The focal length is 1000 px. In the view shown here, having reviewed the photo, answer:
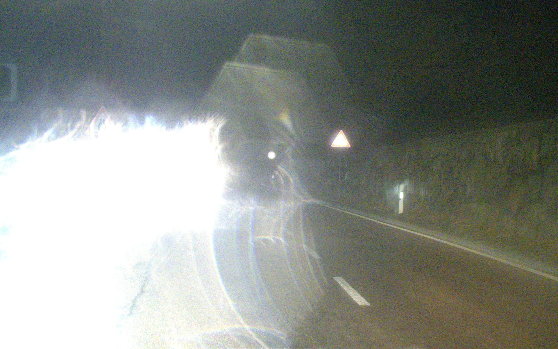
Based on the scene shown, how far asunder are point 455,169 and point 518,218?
605 cm

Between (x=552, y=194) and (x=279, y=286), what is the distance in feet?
24.8

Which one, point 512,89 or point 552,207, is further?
point 512,89

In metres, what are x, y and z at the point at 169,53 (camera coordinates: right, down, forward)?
(-2.73, -2.95, 25.27)

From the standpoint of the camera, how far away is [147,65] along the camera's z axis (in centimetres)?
2525

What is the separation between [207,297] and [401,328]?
2874 mm

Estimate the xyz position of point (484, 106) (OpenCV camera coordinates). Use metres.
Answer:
(8.29, -2.55, 39.89)

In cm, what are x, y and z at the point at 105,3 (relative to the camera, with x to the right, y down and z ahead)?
(-431, -417, 2496)

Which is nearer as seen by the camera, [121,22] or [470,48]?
[121,22]

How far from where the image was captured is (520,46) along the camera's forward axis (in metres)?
33.3

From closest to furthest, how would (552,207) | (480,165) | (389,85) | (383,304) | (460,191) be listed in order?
1. (383,304)
2. (552,207)
3. (480,165)
4. (460,191)
5. (389,85)

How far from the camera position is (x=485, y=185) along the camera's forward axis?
23.3 meters

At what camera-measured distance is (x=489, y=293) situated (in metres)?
12.6

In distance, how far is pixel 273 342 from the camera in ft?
29.3

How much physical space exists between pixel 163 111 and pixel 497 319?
1604cm

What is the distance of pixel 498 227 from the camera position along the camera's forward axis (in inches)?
854

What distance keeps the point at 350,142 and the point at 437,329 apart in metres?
34.2

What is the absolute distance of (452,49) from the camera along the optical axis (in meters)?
40.0

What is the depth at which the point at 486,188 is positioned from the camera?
76.9 feet

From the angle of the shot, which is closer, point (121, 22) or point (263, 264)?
point (263, 264)

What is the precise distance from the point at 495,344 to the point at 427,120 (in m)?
38.3

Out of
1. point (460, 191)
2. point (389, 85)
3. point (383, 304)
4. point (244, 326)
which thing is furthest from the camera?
point (389, 85)

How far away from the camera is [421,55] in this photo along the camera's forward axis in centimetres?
4152
